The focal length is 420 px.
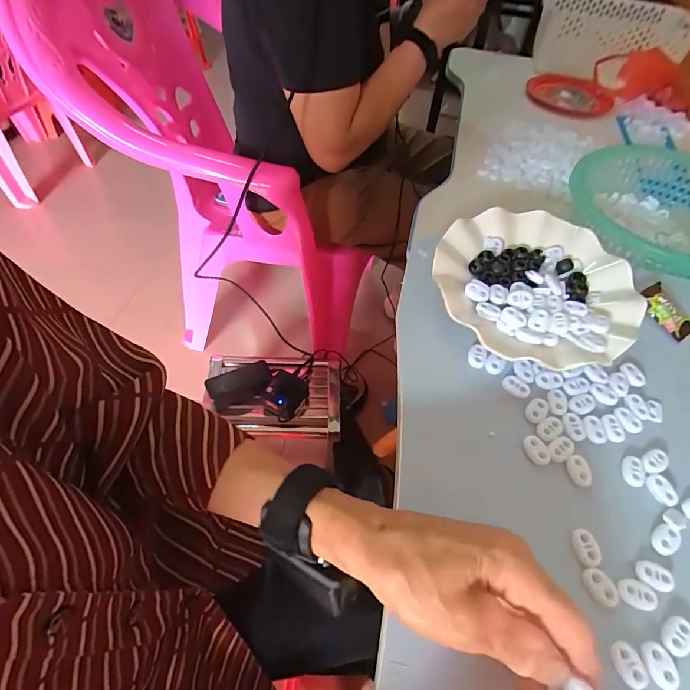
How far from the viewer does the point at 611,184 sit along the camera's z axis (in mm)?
543

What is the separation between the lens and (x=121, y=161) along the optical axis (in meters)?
1.951

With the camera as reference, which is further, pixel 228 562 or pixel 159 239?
pixel 159 239

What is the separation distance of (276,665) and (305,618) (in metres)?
0.049

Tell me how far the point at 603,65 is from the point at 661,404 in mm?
750

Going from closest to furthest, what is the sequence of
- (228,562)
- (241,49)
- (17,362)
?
(17,362)
(228,562)
(241,49)

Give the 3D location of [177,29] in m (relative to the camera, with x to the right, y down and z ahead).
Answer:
(-0.407, -0.767, 1.017)

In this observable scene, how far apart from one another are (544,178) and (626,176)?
0.105 m

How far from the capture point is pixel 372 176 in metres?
0.817

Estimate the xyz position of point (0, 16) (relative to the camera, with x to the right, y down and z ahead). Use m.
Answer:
(-0.555, -0.529, 0.675)

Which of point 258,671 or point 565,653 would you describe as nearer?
point 565,653

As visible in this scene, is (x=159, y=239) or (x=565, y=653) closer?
(x=565, y=653)

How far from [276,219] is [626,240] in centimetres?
61.0

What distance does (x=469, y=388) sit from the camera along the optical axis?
1.117ft

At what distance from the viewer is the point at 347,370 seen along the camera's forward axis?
1.148 metres

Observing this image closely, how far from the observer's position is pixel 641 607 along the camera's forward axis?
25.3 centimetres

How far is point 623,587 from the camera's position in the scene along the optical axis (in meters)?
0.259

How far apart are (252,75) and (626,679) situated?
1.007 m

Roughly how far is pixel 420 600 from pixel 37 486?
0.198m

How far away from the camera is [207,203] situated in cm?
106.7

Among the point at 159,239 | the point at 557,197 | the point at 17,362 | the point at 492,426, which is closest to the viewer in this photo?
the point at 17,362

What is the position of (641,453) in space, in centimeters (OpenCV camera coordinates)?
(21.9, 8.0, 30.9)

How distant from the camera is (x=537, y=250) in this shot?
0.405 metres
